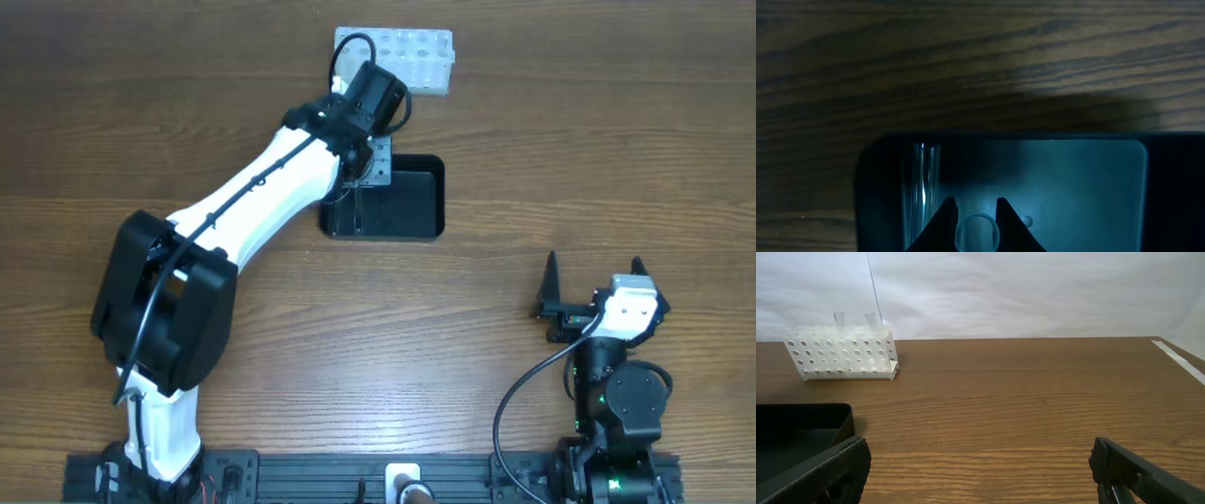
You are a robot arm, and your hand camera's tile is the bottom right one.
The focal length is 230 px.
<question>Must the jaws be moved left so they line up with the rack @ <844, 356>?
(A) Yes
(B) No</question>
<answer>A</answer>
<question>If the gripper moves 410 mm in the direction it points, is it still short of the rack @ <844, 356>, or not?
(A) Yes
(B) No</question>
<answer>B</answer>
